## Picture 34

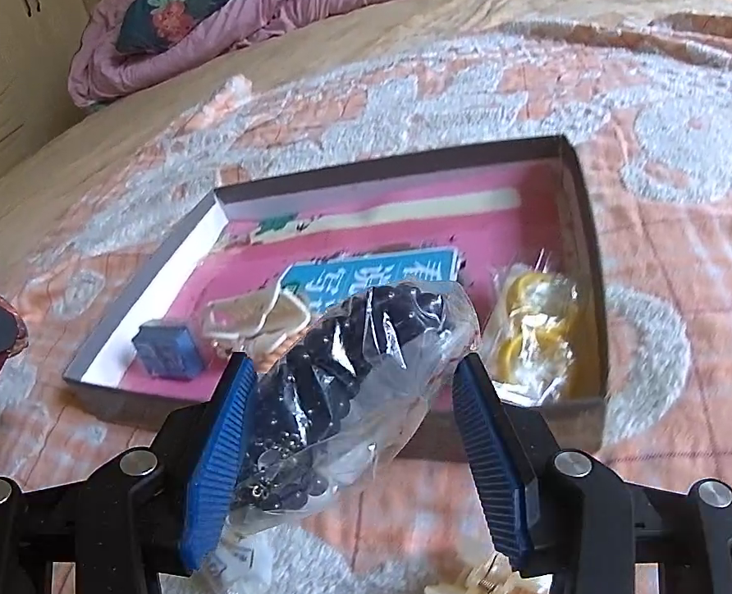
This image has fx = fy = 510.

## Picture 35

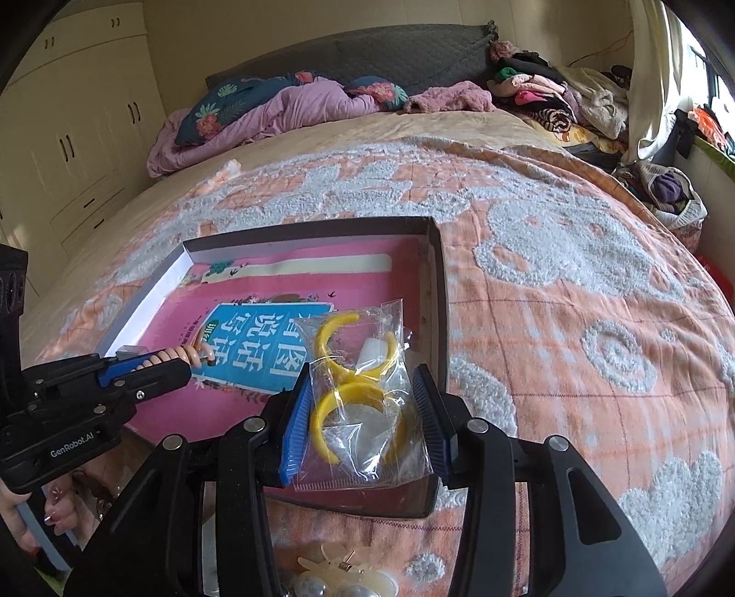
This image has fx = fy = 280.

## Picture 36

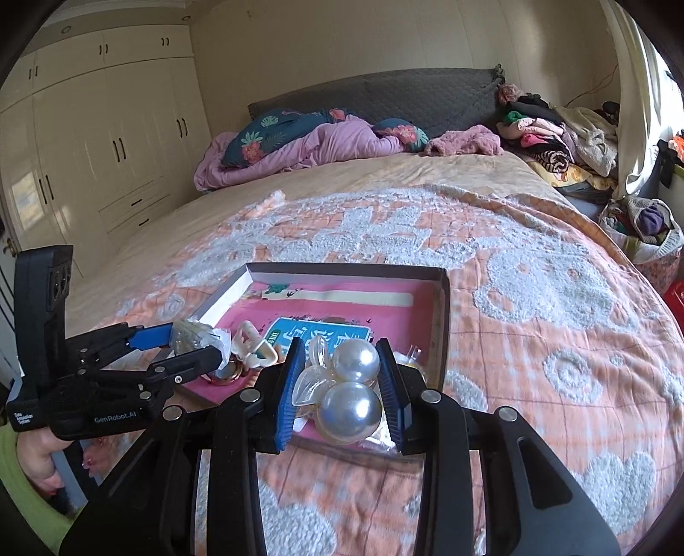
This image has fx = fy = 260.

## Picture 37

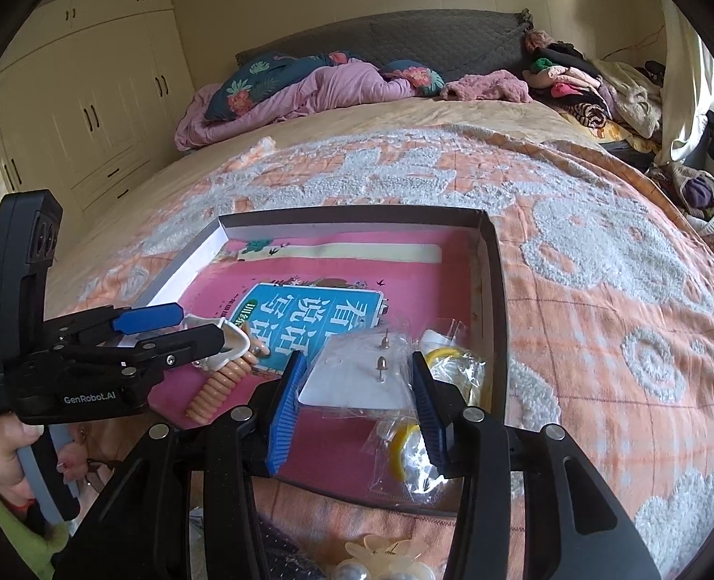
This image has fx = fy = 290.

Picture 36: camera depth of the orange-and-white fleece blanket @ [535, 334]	22.5 centimetres
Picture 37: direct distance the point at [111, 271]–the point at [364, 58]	187.5 centimetres
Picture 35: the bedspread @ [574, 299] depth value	18.8 centimetres
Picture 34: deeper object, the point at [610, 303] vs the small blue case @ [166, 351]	The small blue case @ [166, 351]
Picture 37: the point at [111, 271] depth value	33.4 centimetres
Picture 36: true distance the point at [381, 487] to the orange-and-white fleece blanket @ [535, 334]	21.9 centimetres
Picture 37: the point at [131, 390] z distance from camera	8.3 centimetres
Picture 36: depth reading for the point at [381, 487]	15.0 centimetres
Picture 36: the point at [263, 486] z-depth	16.1 centimetres
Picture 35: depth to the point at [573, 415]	12.2 centimetres
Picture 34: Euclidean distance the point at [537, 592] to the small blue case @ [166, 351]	23.9 centimetres
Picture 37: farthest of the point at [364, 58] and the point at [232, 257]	The point at [364, 58]
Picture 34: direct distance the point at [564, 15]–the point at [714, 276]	69.7 centimetres
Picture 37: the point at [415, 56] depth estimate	131.6 centimetres
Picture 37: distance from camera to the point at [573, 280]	19.2 centimetres
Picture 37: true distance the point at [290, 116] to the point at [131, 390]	149.1 centimetres
